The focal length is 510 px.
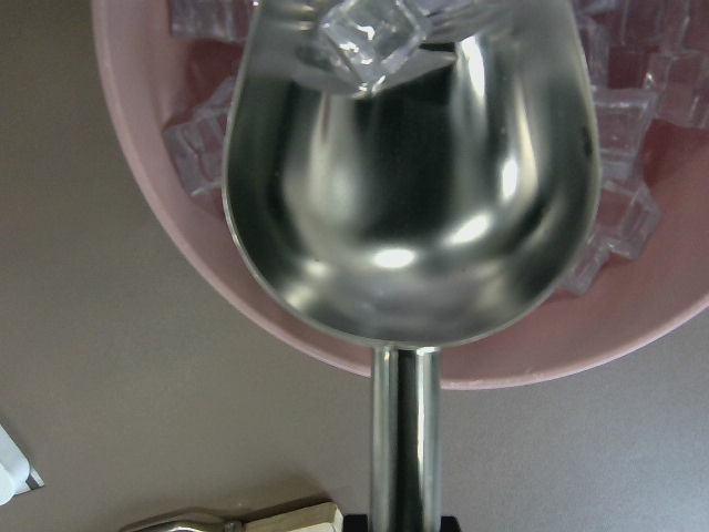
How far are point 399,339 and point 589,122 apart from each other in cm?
7.8

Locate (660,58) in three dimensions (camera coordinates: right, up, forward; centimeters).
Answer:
(9.7, 6.5, 16.2)

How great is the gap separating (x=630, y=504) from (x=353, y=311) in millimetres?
269

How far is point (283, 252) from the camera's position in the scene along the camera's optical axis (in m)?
0.14

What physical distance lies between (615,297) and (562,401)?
130 mm

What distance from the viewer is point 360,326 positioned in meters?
0.13

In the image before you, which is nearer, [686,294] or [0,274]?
[686,294]

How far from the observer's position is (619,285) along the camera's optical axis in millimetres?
169

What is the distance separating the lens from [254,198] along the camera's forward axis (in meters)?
0.14

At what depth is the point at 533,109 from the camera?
0.14 meters

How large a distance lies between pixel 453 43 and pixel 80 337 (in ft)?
0.81

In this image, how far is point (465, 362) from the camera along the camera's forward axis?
16.2cm

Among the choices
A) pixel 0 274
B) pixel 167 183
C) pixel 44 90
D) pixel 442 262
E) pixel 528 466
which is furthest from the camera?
pixel 528 466

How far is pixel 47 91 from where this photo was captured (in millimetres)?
235

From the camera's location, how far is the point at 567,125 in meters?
0.14

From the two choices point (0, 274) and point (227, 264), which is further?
point (0, 274)

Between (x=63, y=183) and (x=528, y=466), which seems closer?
(x=63, y=183)

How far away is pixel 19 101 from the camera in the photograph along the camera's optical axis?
237 mm

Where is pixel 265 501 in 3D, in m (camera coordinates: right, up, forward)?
(-0.056, -0.146, 0.314)

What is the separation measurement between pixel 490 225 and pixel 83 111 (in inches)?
7.87

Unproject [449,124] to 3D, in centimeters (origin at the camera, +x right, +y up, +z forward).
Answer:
(2.7, 4.0, 14.6)

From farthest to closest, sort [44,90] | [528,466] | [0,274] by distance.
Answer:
[528,466], [0,274], [44,90]
